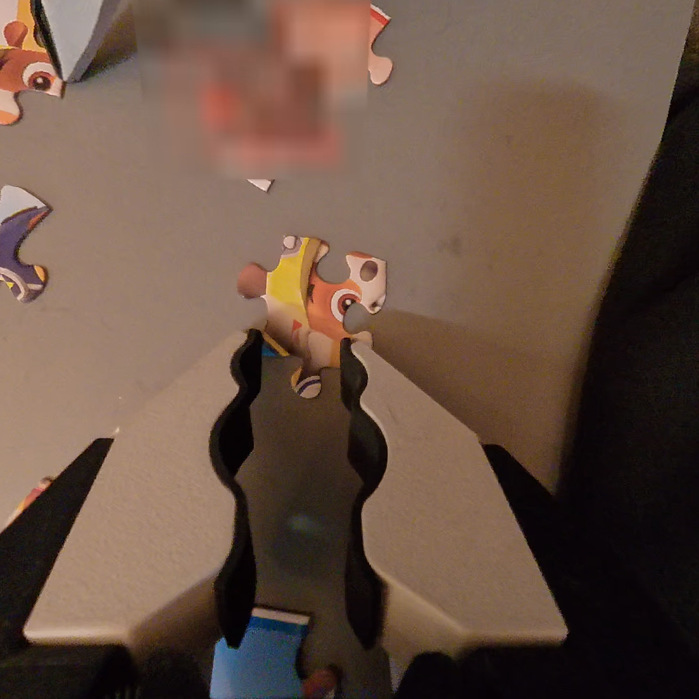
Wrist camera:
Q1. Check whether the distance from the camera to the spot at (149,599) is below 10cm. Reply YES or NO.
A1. YES

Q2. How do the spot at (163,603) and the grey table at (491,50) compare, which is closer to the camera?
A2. the spot at (163,603)

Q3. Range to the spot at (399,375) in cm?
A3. 11.7cm

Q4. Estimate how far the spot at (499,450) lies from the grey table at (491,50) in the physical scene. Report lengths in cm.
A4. 15.9cm

